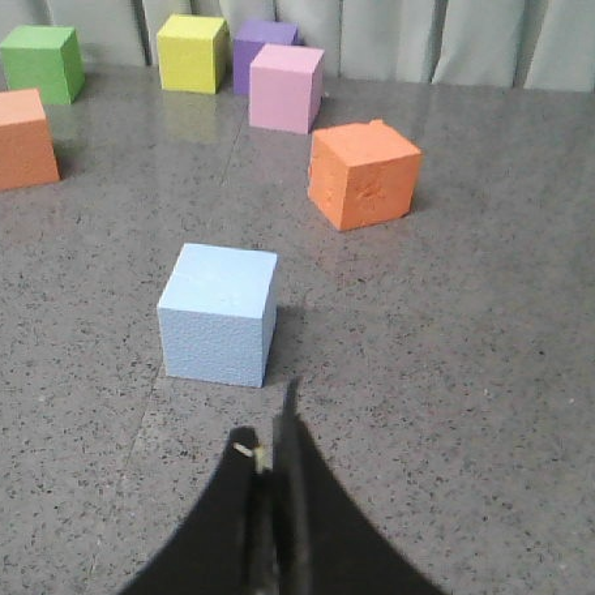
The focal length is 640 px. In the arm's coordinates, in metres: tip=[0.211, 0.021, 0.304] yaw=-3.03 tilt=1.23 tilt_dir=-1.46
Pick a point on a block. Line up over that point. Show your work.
Block: at (217, 305)
Going straight down, the gripper lands: below the image
Gap right in the image ≈ -0.030 m
Gap up in the image ≈ 0.201 m
Image right, in the arm's axes = (cos(yaw), sin(yaw)) = (cos(-3.03), sin(-3.03)) = (-0.994, -0.111)
Image up, in the arm's axes = (-sin(yaw), cos(yaw)) = (0.111, -0.994)
Move = gap right × image right + gap up × image up = -0.030 × (-0.994, -0.111) + 0.201 × (0.111, -0.994) = (0.052, -0.196) m
Goal = tip + move = (0.211, 0.021) + (0.052, -0.196) = (0.263, -0.175) m
Distance to move = √(0.052² + (-0.196)²) = 0.203 m
Lined up already (within 0.02 m)? 0.203 ≥ 0.02, so no
